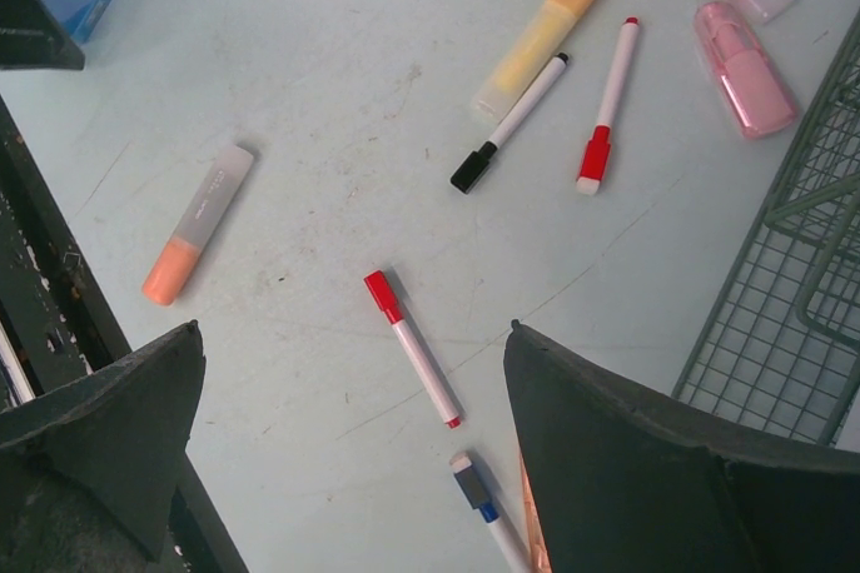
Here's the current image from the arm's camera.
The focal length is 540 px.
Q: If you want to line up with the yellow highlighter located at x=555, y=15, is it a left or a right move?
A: right
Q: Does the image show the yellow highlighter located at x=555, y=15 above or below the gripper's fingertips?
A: above
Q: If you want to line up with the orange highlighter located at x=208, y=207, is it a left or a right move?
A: left
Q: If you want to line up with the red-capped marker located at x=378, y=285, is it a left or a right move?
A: right
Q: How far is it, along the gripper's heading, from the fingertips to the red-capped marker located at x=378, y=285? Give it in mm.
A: approximately 122 millimeters
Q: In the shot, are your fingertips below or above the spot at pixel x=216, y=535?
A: above
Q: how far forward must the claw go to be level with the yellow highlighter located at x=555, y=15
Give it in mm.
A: approximately 245 millimeters
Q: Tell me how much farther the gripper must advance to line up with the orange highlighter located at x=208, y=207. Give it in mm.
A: approximately 180 millimeters
